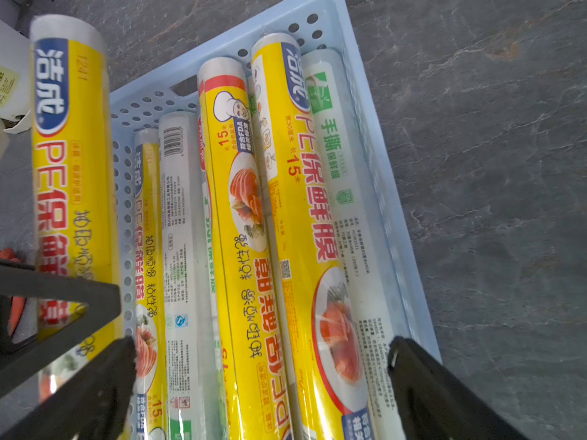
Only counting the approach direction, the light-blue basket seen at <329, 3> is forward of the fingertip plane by 175 mm.
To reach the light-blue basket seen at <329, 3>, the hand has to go right.
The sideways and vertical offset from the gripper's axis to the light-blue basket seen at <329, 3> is 44 mm right and 116 mm up.
